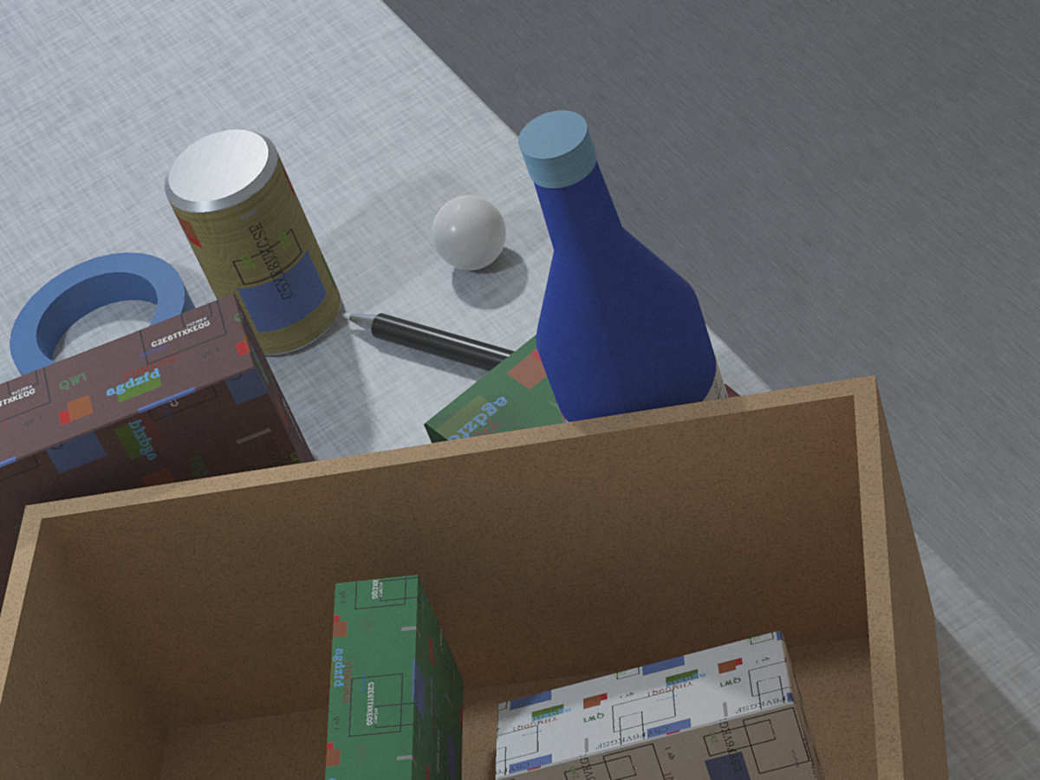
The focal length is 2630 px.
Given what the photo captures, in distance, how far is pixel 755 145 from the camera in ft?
8.69

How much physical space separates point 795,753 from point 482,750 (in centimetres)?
21.5

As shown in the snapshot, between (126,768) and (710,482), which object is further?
(126,768)

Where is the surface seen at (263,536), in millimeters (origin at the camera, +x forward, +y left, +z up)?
(1223, 119, -68)

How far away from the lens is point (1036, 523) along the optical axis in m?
2.22

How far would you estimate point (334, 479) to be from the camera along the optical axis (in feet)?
3.91

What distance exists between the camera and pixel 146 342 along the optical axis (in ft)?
4.10

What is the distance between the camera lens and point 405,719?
3.692ft

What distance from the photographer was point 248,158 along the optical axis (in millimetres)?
1446

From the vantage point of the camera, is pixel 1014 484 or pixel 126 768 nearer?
pixel 126 768

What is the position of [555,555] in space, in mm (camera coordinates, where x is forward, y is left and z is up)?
(1224, -17, -77)

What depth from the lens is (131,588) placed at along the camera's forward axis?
1.25 meters

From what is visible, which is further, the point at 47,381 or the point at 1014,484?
the point at 1014,484

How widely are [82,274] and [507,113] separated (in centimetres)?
126.1

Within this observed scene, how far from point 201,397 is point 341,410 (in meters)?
0.25

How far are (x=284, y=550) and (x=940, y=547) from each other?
1.11 meters

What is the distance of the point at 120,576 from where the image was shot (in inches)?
49.16
